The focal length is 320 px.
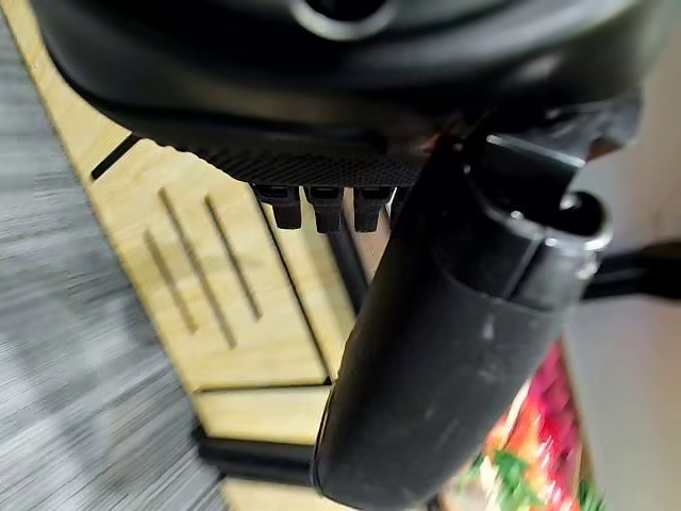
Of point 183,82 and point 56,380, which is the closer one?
point 183,82

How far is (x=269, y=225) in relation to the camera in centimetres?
41.6

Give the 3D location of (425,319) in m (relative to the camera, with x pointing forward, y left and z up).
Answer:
(0.061, -0.013, -0.010)

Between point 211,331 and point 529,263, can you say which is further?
point 211,331

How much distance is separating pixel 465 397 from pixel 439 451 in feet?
0.061

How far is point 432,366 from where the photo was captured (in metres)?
0.064

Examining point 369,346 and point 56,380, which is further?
point 56,380

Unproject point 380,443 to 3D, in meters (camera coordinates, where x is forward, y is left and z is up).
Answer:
(0.078, -0.006, -0.042)

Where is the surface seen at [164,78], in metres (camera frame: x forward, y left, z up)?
(0.048, 0.028, 0.028)

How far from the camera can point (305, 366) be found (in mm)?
483

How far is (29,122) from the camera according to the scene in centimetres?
59.5

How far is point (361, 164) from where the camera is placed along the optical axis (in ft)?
0.249

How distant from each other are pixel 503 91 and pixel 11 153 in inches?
32.96

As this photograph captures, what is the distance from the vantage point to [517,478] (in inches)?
14.58

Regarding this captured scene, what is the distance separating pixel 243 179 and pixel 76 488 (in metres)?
0.740

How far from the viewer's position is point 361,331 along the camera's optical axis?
2.98 inches

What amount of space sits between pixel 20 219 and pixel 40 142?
6.38 inches

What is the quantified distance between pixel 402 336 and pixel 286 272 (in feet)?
1.249

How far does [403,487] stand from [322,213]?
0.106 metres

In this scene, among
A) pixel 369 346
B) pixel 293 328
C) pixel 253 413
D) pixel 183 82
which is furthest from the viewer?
pixel 253 413

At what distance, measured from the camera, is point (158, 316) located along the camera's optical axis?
0.630 m

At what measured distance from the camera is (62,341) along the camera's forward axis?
1.865ft

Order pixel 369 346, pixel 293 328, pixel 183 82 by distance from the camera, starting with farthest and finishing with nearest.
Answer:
1. pixel 293 328
2. pixel 369 346
3. pixel 183 82
